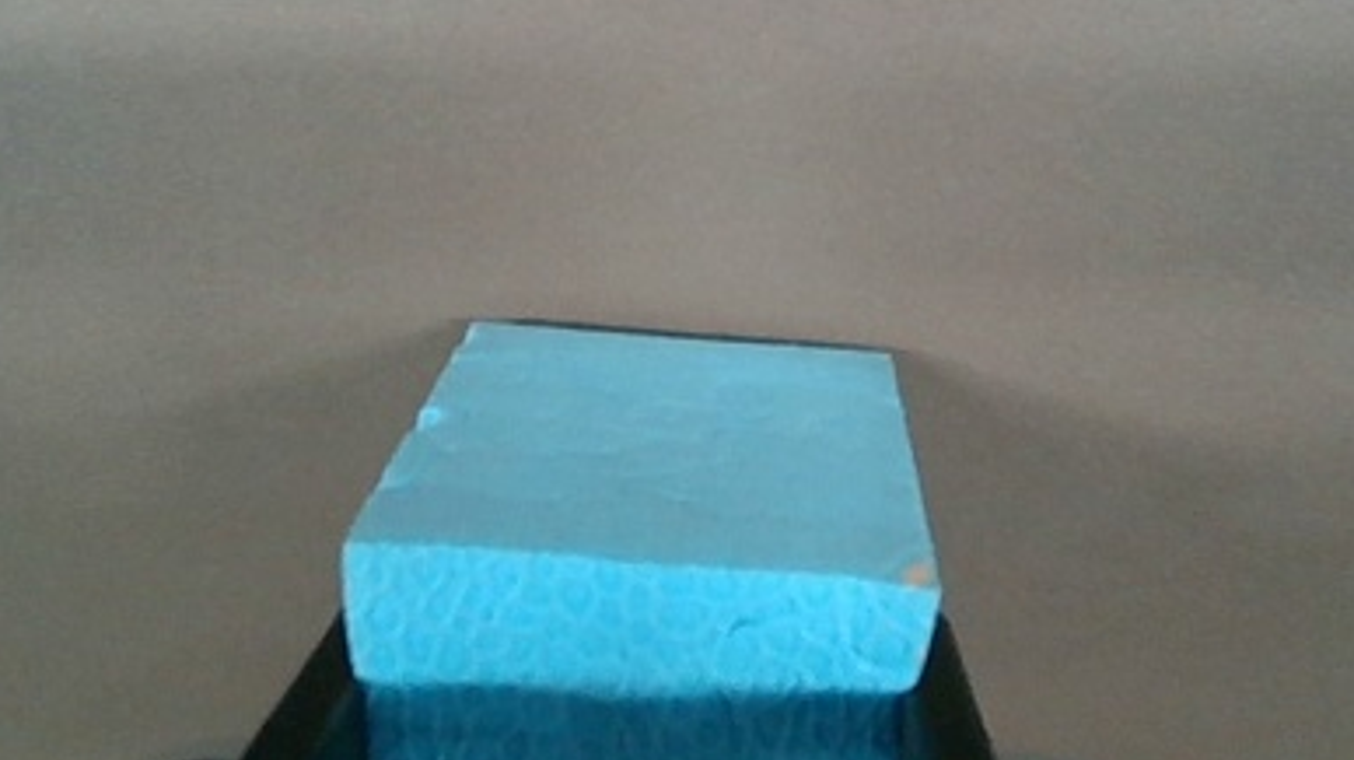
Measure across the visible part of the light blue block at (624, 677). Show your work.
Physical span ~ 5.5 cm
Endpoints: (362, 677), (914, 677)
Span in pixels = 914 - 362 = 552 px
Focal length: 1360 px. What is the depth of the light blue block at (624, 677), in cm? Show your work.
Depth = focal length * physical span / span in pixels = 1360 * 5.5 / 552 = 13.6 cm
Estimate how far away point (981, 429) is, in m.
0.19
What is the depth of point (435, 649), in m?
0.13
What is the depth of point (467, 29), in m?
0.18
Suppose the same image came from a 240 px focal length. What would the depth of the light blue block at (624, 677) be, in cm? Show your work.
Depth = focal length * physical span / span in pixels = 240 * 5.5 / 552 = 2.4 cm
